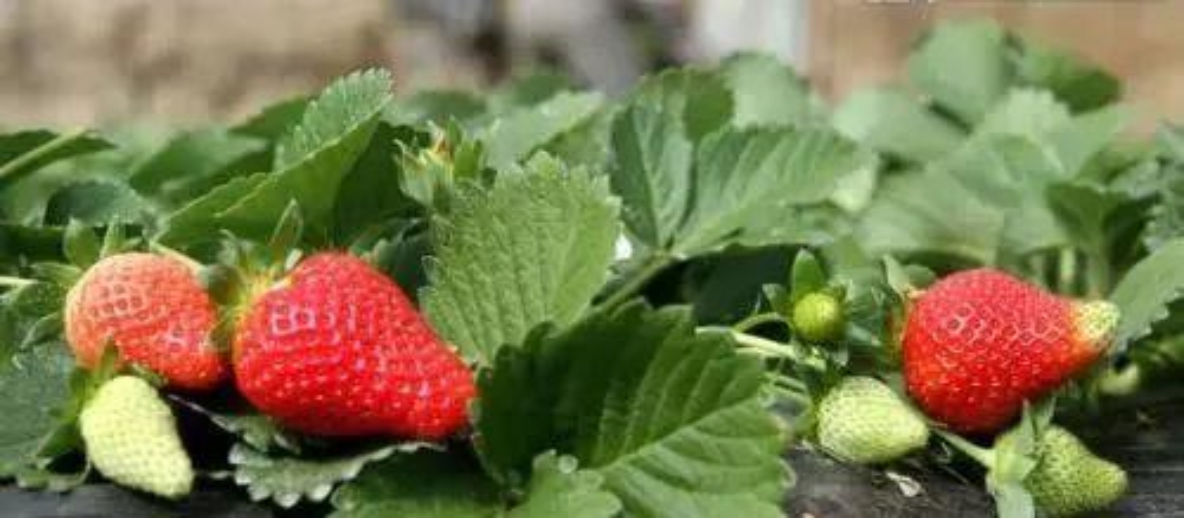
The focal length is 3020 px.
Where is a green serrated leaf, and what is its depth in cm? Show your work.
Location: (519, 256)
Opposite edges: (436, 329), (602, 180)
Size in pixels = sqrt((602 - 436)**2 + (329 - 180)**2) = 223 px
Actual size ~ 4.6 cm
Distance = focal length * actual size / size in pixels = 3020 * 4.6 / 223 = 62.3 cm
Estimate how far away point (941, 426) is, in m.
0.650
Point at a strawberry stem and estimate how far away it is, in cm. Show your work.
Location: (770, 346)
Opposite edges: (699, 327), (825, 365)
Size in pixels = sqrt((825 - 699)**2 + (365 - 327)**2) = 132 px
Actual size ~ 2.8 cm
Distance = focal length * actual size / size in pixels = 3020 * 2.8 / 132 = 64.1 cm
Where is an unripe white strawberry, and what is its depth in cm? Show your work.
Location: (136, 438)
Opposite edges: (98, 391), (178, 495)
Size in pixels = sqrt((178 - 98)**2 + (495 - 391)**2) = 131 px
Actual size ~ 2.6 cm
Distance = focal length * actual size / size in pixels = 3020 * 2.6 / 131 = 59.9 cm
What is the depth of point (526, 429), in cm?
59.8
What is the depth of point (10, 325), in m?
0.639
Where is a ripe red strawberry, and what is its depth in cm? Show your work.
Location: (349, 355)
Opposite edges: (245, 315), (467, 403)
Size in pixels = sqrt((467 - 245)**2 + (403 - 315)**2) = 239 px
Actual size ~ 4.7 cm
Distance = focal length * actual size / size in pixels = 3020 * 4.7 / 239 = 59.4 cm
